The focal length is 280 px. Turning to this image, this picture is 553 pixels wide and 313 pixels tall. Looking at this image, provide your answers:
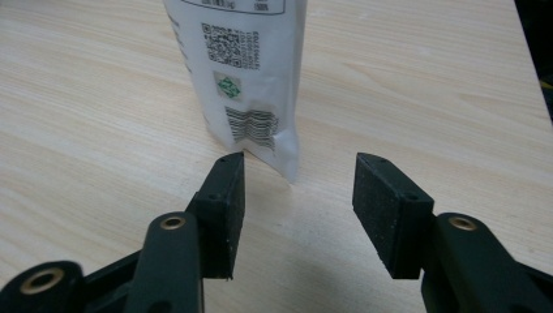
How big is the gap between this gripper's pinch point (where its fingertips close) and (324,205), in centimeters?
4.4

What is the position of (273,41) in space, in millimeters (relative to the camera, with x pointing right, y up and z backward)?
(-1, 38, -94)

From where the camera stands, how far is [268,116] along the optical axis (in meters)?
0.124

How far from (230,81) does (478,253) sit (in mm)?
94

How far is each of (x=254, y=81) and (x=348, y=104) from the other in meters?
0.106

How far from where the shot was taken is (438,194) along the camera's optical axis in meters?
0.154

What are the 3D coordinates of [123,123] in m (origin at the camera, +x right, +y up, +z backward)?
(-0.098, 0.021, -0.181)

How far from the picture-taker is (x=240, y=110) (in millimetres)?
122

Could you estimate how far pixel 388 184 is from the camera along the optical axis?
0.242 ft

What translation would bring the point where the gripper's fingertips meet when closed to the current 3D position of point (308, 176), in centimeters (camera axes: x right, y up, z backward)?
(0.9, -0.5, -4.7)

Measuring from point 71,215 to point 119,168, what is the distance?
3.3cm

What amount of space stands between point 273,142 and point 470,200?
0.366 feet

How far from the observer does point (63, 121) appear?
7.11 inches

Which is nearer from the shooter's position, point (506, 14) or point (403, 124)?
point (403, 124)

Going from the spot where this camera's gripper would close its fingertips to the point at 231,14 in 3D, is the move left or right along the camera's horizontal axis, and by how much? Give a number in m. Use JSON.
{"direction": "left", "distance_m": 0.023}

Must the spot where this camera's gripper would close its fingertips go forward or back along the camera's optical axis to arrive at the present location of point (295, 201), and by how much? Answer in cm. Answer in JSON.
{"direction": "forward", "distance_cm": 3.7}

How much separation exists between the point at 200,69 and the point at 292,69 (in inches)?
1.52

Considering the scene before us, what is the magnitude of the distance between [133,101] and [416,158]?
18.7cm

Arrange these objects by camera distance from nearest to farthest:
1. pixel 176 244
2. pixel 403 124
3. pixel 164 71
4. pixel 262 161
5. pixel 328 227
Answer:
pixel 176 244 → pixel 328 227 → pixel 262 161 → pixel 403 124 → pixel 164 71

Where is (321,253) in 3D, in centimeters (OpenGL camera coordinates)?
(2.1, -4.6, -13.3)

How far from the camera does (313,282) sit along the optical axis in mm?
125

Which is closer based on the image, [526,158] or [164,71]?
[526,158]

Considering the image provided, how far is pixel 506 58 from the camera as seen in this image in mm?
233

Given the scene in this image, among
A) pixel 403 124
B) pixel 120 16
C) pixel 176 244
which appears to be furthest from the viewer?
pixel 120 16

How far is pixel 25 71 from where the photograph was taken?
0.211 metres

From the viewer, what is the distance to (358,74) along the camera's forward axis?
215mm

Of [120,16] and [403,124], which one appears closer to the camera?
[403,124]
